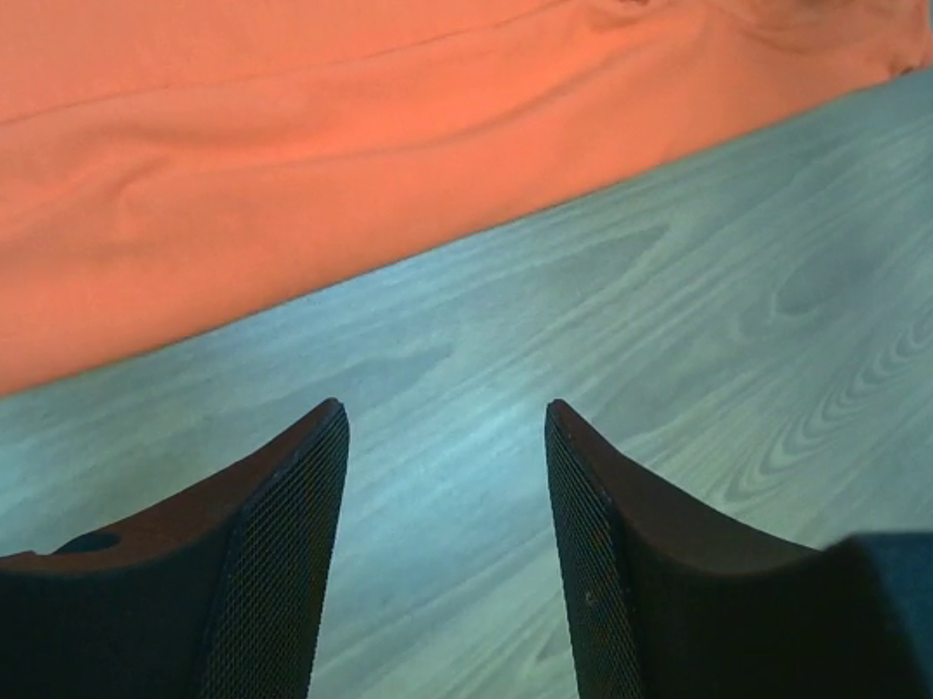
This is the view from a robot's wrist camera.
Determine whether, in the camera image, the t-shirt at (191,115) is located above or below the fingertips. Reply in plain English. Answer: In the camera image, the t-shirt at (191,115) is above the fingertips.
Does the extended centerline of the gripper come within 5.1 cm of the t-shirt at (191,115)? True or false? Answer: False
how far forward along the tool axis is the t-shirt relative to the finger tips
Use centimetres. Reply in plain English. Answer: Around 11.4 cm forward.
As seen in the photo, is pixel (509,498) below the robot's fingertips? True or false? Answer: True.
